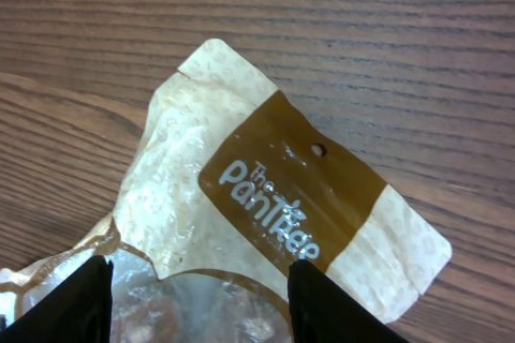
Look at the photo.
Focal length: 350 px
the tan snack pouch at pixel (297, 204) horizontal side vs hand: right
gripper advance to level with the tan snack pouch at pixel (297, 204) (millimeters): 53
